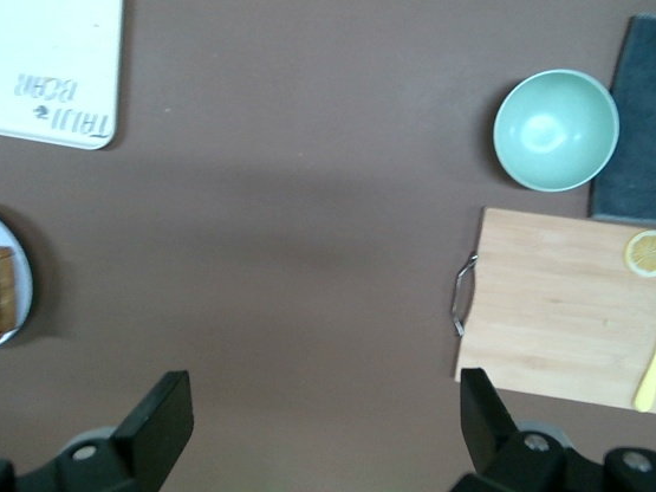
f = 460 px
the green bowl near (558, 122) physical width (cm)	13.2
